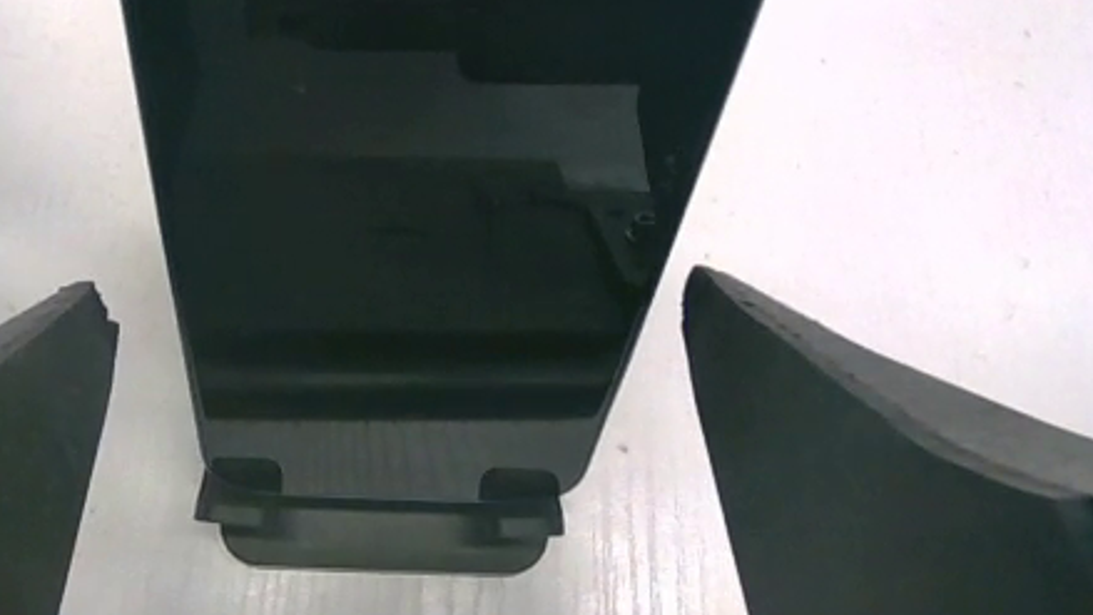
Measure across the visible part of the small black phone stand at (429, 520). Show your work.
Actual size ≈ 6.9 cm
Edges: (197, 510), (560, 526)
Apparent size = √((560 − 197)² + (526 − 510)²) = 363 px
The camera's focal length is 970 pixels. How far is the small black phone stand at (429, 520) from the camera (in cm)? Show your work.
Distance from the camera = focal length × actual size / apparent size = 970 × 6.9 / 363 = 18.4 cm
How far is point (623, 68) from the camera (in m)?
0.113
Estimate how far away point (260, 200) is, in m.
0.131
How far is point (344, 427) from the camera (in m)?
0.173
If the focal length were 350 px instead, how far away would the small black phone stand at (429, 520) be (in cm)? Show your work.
Distance from the camera = focal length × actual size / apparent size = 350 × 6.9 / 363 = 6.7 cm
